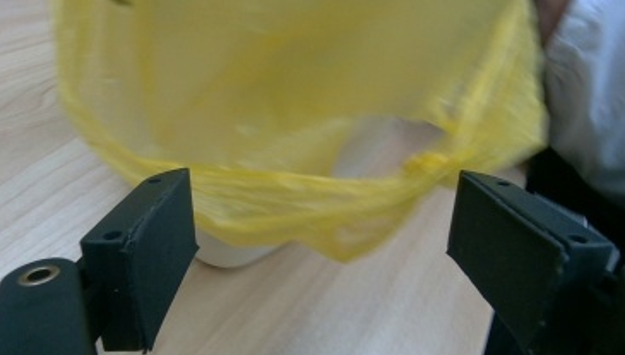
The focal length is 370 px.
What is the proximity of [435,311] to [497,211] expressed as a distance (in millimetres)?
135

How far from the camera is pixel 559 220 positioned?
7.8cm

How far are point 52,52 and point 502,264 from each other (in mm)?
289

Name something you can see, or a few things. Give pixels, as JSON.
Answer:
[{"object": "white container", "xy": [230, 251]}, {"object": "yellow plastic bag", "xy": [298, 112]}, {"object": "white sleeve", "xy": [598, 103]}]

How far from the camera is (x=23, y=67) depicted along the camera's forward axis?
0.732 ft

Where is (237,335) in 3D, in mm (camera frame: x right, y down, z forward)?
(-33, 69, 158)

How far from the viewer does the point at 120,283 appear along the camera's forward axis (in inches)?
2.70

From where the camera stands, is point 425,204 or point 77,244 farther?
point 425,204

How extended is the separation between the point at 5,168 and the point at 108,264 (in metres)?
0.155

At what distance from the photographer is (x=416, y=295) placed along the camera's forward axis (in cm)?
20.6

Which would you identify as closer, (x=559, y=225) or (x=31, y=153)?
(x=559, y=225)

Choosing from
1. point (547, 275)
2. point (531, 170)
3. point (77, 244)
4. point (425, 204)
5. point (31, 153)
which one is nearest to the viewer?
point (547, 275)

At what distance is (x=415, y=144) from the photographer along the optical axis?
0.315 metres

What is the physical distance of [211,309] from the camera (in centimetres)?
16.2

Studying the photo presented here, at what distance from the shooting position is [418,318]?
0.197m

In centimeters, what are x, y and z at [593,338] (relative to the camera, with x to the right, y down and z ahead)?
(5.3, 3.1, 7.2)

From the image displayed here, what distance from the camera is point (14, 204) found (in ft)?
0.533

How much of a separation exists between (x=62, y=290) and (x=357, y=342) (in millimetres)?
144
